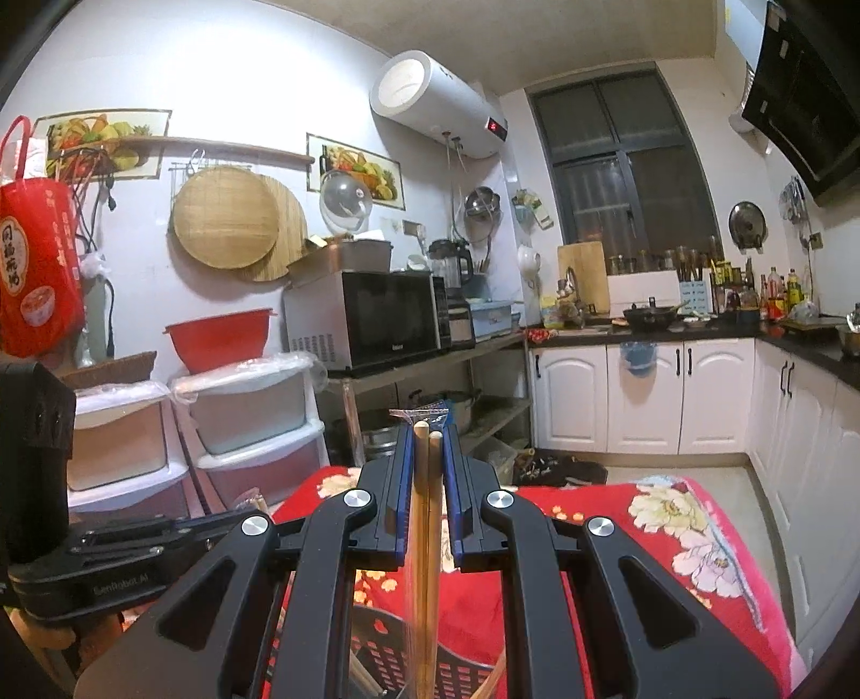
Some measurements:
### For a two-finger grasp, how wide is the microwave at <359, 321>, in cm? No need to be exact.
I'd say 27 centimetres.

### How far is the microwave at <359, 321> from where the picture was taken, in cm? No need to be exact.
Estimated at 86 centimetres.

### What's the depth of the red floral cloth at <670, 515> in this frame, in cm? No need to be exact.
Its depth is about 36 centimetres.

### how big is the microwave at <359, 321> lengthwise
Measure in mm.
555 millimetres, roughly.

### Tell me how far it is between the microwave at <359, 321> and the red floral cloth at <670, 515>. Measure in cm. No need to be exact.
Roughly 82 centimetres in a straight line.

